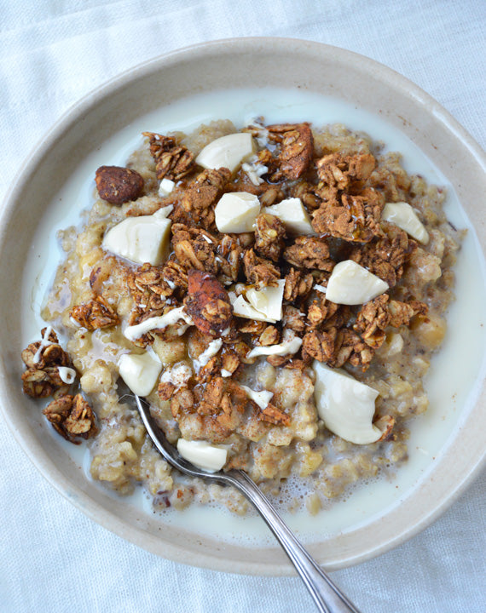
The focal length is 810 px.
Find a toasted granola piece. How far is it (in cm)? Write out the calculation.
Position in the image: (350, 216)
Edges: (312, 225), (382, 209)
Span in the image = √((382 - 312)² + (225 - 209)²) = 72 px
Real span ≈ 2.4 cm
Depth = focal length · real span / span in the image = 810 · 2.4 / 72 = 27.0 cm
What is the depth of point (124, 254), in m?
0.288
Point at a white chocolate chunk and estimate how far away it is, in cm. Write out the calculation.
Position in the image: (345, 404)
Edges: (315, 360), (371, 442)
Span in the image = √((371 - 315)² + (442 - 360)²) = 99 px
Real span ≈ 3.4 cm
Depth = focal length · real span / span in the image = 810 · 3.4 / 99 = 27.8 cm
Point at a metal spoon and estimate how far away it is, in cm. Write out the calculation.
Position in the image: (269, 515)
Edges: (135, 398), (358, 612)
Span in the image = √((358 - 135)² + (612 - 398)²) = 309 px
Real span ≈ 10.0 cm
Depth = focal length · real span / span in the image = 810 · 10.0 / 309 = 26.2 cm
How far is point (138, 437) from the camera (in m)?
0.284
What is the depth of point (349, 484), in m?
0.294
